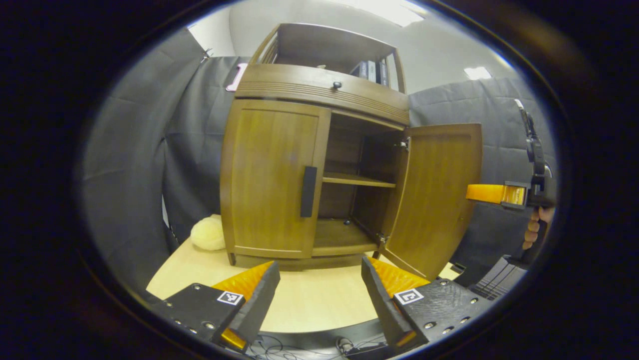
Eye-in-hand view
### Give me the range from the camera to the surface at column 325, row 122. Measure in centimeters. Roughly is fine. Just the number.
43

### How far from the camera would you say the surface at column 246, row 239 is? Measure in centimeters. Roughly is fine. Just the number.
44

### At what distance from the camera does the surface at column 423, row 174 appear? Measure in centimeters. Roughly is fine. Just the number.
43

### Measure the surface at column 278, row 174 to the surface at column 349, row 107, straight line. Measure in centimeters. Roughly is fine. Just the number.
31

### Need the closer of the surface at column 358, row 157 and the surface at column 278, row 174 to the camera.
surface at column 278, row 174

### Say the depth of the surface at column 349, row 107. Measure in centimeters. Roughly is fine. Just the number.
43

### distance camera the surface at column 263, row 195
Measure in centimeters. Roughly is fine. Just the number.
43

